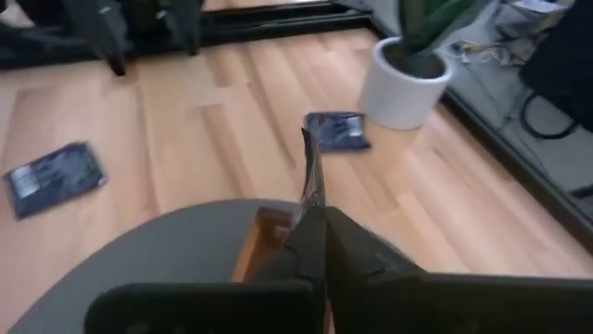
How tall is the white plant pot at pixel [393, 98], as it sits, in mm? 71
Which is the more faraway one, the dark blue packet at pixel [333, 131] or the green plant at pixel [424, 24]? dark blue packet
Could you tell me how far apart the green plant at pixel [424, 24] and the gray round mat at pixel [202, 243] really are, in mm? 296
